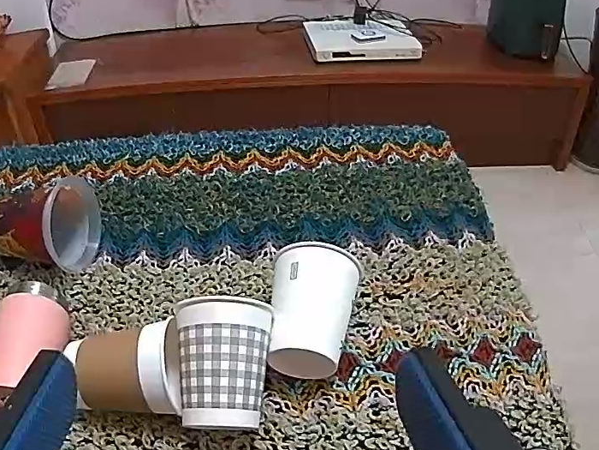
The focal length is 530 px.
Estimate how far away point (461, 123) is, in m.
1.496
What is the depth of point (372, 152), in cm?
60.4
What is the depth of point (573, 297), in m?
1.212
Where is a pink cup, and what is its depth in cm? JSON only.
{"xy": [27, 324], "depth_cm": 37.0}
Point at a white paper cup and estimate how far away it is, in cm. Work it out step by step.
Pixel: (313, 274)
Endpoints: (310, 378), (319, 243)
Size in pixels = sqrt((319 - 310)^2 + (378 - 243)^2) = 135 px
True size: about 10.1 cm
Distance = focal length * true size / size in pixels = 530 * 10.1 / 135 = 39.7 cm
